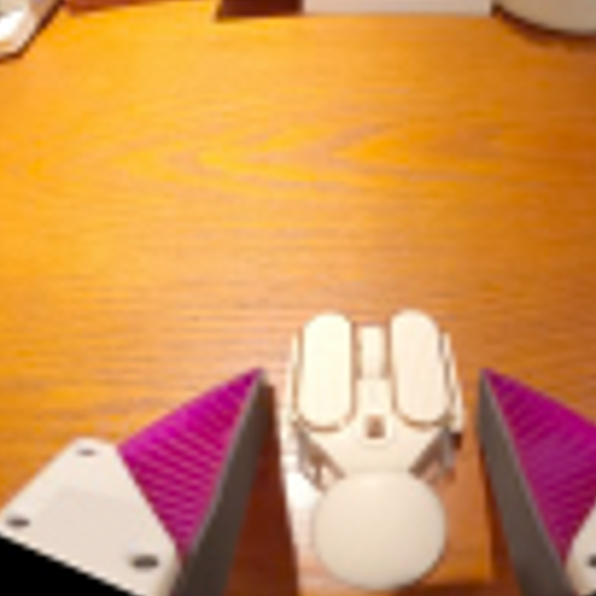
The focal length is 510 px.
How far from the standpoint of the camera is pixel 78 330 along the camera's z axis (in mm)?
237

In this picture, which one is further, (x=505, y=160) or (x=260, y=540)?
(x=505, y=160)

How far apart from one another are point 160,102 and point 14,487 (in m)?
0.254

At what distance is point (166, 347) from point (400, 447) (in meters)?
0.116

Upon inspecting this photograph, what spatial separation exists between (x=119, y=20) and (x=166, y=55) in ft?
0.299

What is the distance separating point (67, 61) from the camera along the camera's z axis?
14.11 inches

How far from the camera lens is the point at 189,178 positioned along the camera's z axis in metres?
0.278

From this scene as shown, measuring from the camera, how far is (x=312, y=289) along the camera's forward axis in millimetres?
236

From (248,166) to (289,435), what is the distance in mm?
150

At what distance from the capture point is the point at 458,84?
0.972 feet

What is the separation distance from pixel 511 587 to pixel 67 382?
0.681 feet

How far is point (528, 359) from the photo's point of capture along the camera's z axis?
0.207 m

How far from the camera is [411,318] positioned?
0.196m

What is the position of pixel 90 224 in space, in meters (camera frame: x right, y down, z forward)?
(-0.117, -0.035, 0.268)

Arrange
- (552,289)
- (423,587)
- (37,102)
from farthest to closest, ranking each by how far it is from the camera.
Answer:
(37,102)
(552,289)
(423,587)

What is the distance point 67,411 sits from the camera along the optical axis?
8.53 inches

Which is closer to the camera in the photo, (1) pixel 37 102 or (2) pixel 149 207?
(2) pixel 149 207

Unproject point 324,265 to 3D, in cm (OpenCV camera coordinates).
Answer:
(1.2, -1.5, 24.2)

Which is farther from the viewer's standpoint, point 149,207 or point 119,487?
point 149,207

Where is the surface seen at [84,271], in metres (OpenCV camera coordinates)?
(-0.113, -0.009, 0.254)

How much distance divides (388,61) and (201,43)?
14.4cm

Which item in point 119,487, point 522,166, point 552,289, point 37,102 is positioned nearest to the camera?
point 119,487

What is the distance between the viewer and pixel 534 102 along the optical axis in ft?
0.928
